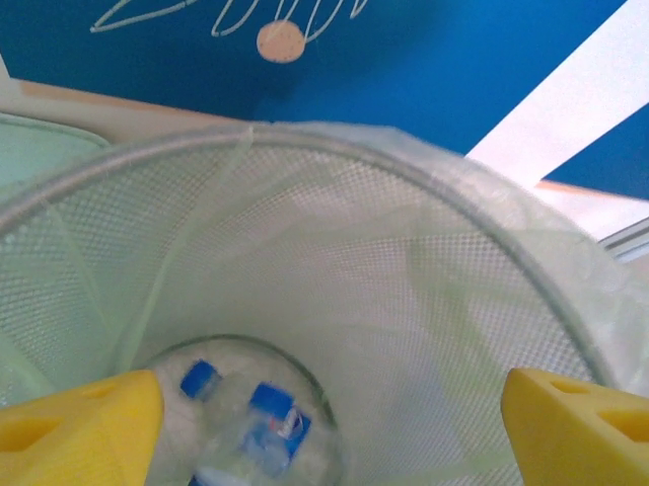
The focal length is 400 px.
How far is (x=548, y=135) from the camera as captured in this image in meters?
0.410

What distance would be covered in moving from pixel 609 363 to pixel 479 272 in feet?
0.232

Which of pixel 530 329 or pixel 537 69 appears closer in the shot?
pixel 530 329

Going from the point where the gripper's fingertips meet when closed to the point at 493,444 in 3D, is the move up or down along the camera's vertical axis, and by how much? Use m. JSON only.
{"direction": "down", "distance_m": 0.073}

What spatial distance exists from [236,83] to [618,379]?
31.3 centimetres

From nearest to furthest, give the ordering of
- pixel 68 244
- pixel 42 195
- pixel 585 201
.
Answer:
pixel 42 195
pixel 68 244
pixel 585 201

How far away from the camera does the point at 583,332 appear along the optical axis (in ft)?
0.594

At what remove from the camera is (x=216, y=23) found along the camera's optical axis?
0.906 ft

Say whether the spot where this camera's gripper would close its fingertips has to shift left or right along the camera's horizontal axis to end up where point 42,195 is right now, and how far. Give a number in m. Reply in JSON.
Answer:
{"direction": "left", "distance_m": 0.097}

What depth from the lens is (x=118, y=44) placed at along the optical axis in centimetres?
28.3

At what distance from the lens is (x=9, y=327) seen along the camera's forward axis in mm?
141

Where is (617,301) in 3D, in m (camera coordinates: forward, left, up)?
(0.176, -0.130, -0.026)

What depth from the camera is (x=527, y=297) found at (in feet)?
0.653

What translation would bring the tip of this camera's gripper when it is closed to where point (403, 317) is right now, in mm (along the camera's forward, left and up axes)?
(167, -49, -14)

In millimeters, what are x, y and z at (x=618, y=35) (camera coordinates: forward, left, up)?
(308, -229, 161)

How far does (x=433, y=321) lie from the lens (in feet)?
0.805

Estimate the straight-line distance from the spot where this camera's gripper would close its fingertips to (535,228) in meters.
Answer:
0.144

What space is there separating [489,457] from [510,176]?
1.159 ft

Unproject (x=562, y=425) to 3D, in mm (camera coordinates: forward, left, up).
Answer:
(71, -43, -33)

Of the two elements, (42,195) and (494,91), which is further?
(494,91)

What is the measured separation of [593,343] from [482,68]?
24.2 cm

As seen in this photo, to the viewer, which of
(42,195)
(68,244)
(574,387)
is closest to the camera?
(574,387)

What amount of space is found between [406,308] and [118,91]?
281 mm

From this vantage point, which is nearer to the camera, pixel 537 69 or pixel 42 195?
pixel 42 195

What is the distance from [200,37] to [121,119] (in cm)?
11.5

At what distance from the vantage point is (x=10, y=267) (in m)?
0.132

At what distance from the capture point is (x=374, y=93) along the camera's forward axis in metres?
0.344
